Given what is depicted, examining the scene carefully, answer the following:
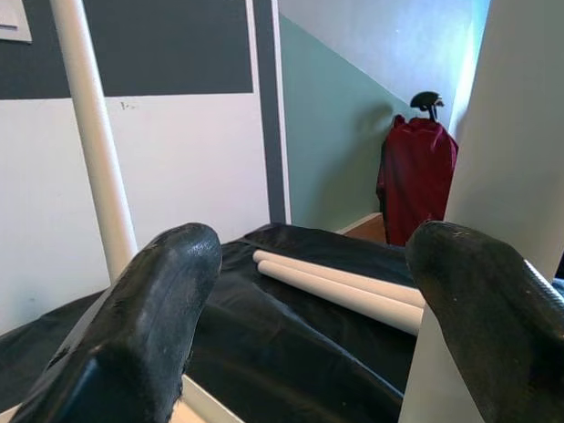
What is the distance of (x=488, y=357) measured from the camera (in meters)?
0.068

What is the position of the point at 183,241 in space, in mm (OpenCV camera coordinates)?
(-22, 7, 82)

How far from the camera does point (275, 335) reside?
1.848 ft

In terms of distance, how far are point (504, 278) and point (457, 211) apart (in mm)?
34

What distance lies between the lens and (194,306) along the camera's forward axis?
83mm

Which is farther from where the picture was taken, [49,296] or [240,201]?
[240,201]

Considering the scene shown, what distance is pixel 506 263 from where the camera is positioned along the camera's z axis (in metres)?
0.069

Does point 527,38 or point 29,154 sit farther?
point 29,154

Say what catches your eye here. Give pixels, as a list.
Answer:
- red bag [415, 176]

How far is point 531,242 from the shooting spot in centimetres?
8.8

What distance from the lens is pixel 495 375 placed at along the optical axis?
6.7 centimetres

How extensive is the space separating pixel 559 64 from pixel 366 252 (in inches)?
31.26

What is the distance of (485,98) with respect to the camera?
0.089 metres

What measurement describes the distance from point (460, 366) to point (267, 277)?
2.338 feet

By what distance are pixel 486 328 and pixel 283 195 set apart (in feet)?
3.330

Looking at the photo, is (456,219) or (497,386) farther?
(456,219)

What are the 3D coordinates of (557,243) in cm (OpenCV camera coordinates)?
(6.7, 0.8, 8.8)

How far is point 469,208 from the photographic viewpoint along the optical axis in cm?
9.5
